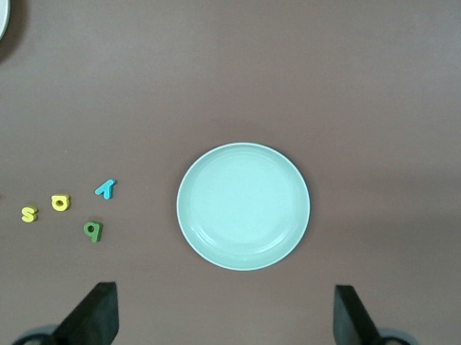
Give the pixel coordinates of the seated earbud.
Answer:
not in view
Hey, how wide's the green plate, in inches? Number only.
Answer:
7.8
